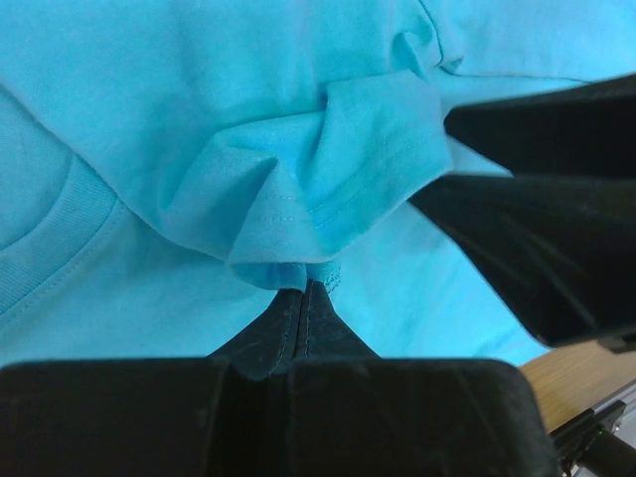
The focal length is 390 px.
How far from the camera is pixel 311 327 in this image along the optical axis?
3.78 inches

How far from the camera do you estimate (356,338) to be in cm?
9.0

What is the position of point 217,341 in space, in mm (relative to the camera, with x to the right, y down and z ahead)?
(-48, 45, 179)

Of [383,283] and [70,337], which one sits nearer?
[70,337]

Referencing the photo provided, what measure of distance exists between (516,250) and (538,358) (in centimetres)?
31.4

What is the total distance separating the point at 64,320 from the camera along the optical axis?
0.466 ft

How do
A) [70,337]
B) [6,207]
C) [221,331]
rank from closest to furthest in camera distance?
1. [6,207]
2. [70,337]
3. [221,331]

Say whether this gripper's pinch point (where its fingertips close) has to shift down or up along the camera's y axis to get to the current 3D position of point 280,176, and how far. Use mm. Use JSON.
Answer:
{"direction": "up", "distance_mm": 40}

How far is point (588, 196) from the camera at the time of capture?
0.104 meters

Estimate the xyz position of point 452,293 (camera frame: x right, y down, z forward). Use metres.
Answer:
(0.089, 0.033, 0.261)

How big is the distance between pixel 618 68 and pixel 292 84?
245mm

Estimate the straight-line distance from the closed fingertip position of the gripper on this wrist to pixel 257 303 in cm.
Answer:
4.2

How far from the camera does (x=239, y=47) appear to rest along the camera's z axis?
13.5 cm

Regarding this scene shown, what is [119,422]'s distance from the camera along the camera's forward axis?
31 millimetres

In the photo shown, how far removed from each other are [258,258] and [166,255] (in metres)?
0.051

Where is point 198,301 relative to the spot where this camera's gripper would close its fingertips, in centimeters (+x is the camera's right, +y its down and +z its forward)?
(-4.7, 0.8, 1.7)

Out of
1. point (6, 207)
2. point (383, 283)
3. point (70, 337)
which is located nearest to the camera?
point (6, 207)

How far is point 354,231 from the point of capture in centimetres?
14.4

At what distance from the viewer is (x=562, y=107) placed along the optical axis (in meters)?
0.137

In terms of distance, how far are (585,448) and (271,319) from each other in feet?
2.097

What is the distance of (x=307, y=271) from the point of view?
14.3cm

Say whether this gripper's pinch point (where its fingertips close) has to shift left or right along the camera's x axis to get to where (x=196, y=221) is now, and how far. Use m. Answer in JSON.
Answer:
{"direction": "left", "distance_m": 0.040}

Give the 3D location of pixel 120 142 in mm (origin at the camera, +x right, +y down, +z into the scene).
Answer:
(-67, -34, 129)

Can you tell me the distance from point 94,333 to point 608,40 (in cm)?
32.9

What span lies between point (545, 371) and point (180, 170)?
1.363 feet

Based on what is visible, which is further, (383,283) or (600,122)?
(383,283)
